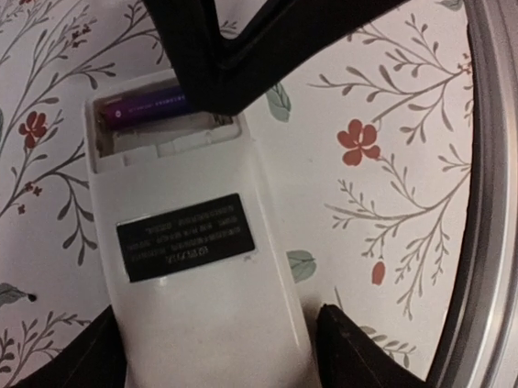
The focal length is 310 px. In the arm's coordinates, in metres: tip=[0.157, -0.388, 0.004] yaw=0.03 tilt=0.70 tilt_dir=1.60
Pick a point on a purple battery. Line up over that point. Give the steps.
Purple battery: pixel (136, 110)
Going straight down, the gripper lands at: (223, 321)
Gap right in the image ≈ -0.028 m
Gap up in the image ≈ 0.070 m
Image right, in the arm's axes = (cos(yaw), sin(yaw)) = (cos(0.03), sin(0.03)) = (1.000, 0.030)
Image up, in the arm's axes = (-sin(yaw), cos(yaw)) = (-0.030, 1.000)
Move = gap right × image right + gap up × image up = -0.028 × (1.000, 0.030) + 0.070 × (-0.030, 1.000) = (-0.030, 0.069) m
New position = tip + move = (0.157, -0.388) + (-0.030, 0.069) = (0.127, -0.319) m
Distance to move = √((-0.030)² + 0.069²) = 0.075 m
Lined up before the move (within 0.02 m)? 0.075 ≥ 0.02, so no
